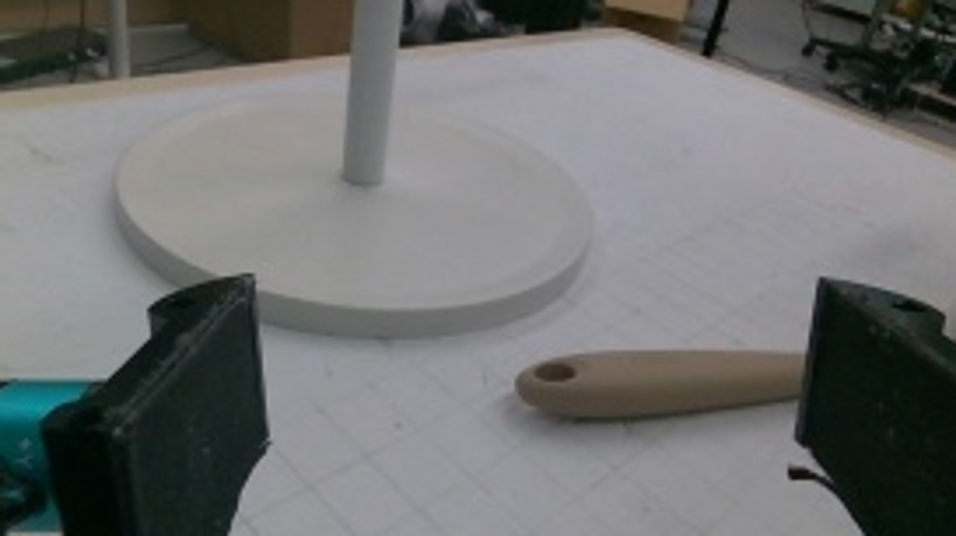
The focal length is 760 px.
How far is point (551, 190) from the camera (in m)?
0.365
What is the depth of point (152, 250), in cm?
27.8
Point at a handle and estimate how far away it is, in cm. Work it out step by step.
Location: (604, 383)
Endpoints: (660, 352), (660, 415)
Span in pixels = 415 − 352 = 63 px
True span ≈ 2.1 cm
Distance from the camera = focal length × true span ÷ span in pixels = 760 × 2.1 ÷ 63 = 25.3 cm
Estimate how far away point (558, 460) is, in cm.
23.0
